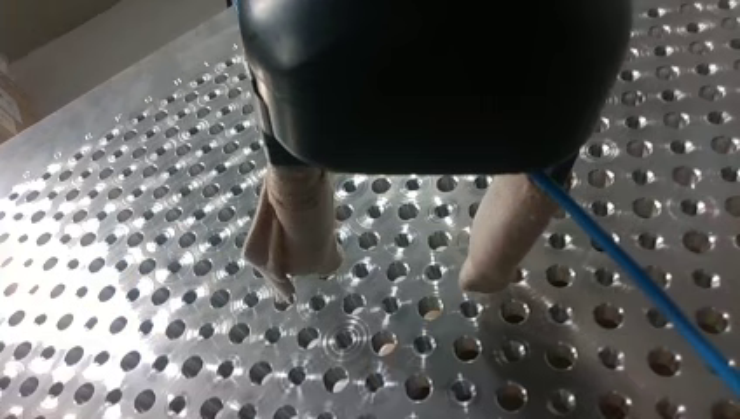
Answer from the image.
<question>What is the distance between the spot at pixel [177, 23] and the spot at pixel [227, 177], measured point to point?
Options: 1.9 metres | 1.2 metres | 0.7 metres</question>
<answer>1.9 metres</answer>
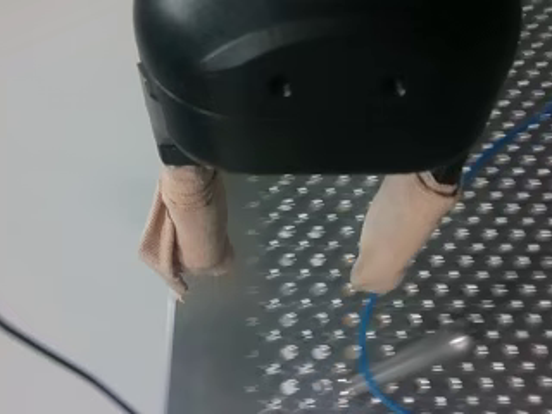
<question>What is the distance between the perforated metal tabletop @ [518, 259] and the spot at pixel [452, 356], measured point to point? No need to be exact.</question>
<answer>0.2 metres</answer>
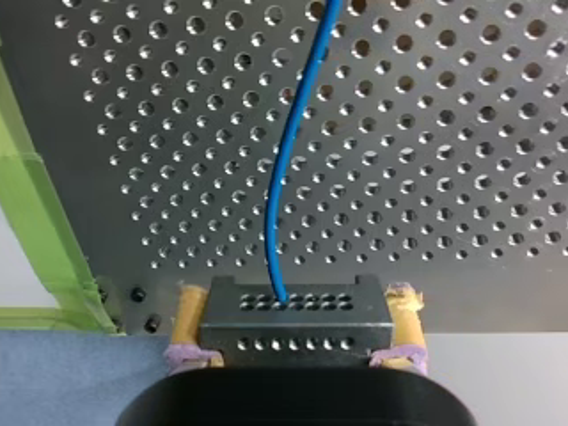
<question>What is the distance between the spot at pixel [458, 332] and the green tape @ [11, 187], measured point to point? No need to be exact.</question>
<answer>0.3 metres</answer>
